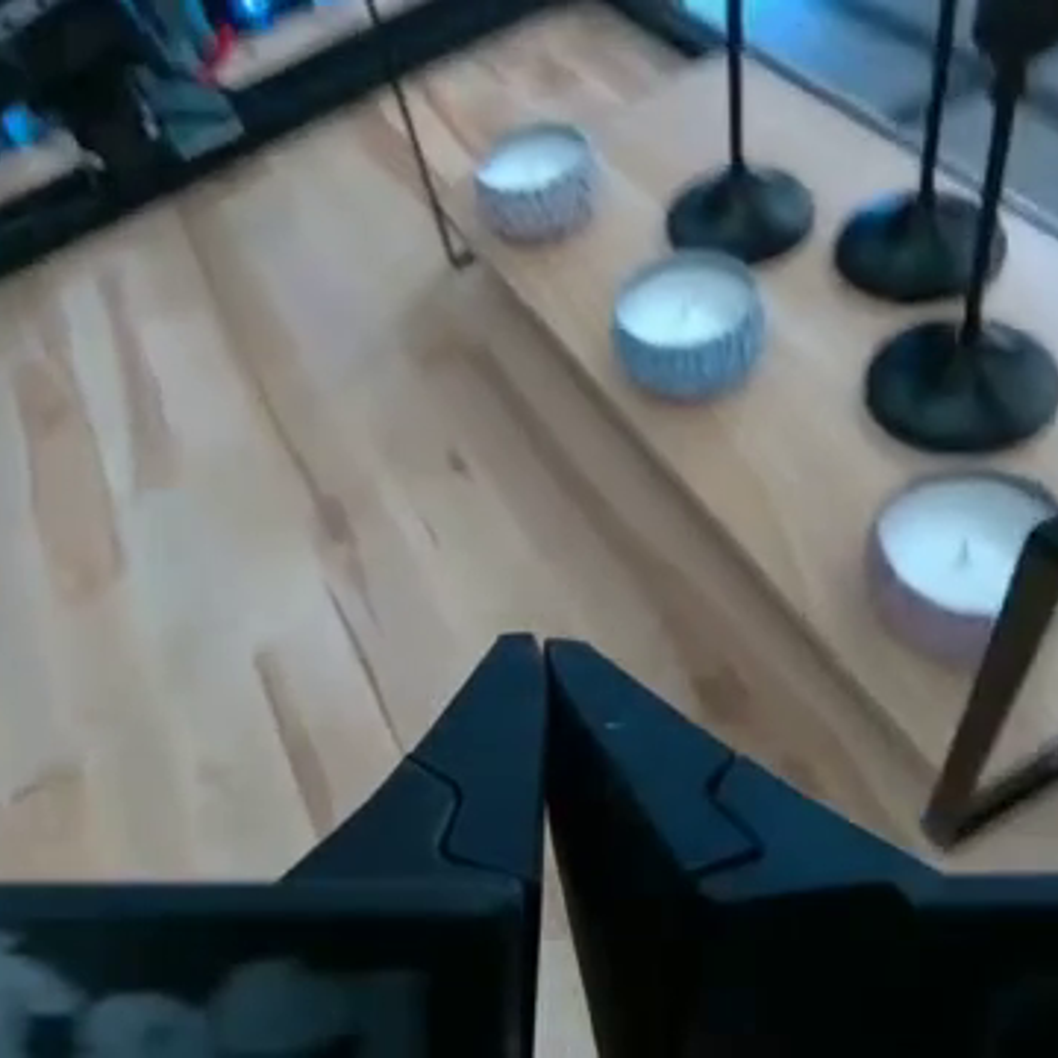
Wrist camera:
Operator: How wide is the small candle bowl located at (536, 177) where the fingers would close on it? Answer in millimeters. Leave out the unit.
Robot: 56
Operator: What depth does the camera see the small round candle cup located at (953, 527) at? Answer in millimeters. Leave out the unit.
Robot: 324
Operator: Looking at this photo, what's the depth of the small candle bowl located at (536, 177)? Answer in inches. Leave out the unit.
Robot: 18.4
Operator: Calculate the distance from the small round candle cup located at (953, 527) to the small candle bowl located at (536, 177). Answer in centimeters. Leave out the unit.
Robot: 26.0
